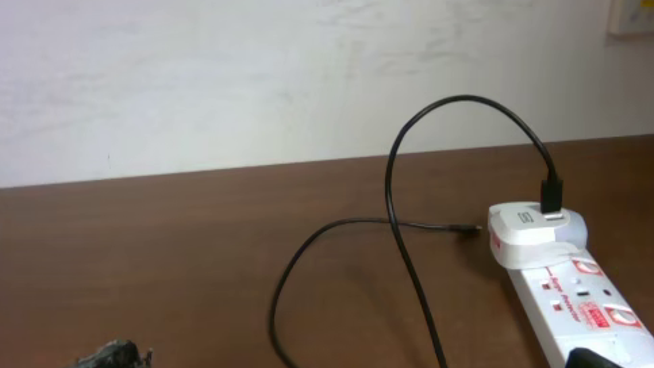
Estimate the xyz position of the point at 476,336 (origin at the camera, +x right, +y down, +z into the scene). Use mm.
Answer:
(110, 112, 311)

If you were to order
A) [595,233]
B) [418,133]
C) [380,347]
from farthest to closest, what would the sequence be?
1. [418,133]
2. [595,233]
3. [380,347]

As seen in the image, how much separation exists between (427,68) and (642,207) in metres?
0.30

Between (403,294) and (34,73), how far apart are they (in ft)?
1.83

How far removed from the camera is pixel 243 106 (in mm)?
610

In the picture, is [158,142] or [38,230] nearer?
[38,230]

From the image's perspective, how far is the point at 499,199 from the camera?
48.7 centimetres

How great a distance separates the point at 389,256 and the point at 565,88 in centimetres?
36.7

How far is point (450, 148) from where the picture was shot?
625mm

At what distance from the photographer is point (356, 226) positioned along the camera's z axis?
469mm

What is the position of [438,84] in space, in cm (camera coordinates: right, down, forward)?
(15.0, -13.3, 58.5)

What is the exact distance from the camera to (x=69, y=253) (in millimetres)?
490

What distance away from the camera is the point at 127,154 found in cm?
65.0

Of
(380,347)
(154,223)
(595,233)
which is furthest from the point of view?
(154,223)

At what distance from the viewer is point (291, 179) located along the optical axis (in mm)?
594

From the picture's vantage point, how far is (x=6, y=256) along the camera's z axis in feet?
1.64

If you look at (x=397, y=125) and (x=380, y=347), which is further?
(x=397, y=125)

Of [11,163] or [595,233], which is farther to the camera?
[11,163]

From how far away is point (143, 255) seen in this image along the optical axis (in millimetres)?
469

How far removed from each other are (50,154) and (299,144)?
35.8 centimetres

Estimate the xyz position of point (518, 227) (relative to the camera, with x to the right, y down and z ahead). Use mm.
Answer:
(150, 34, 333)

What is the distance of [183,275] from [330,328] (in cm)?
16.8

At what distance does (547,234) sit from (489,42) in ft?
1.05
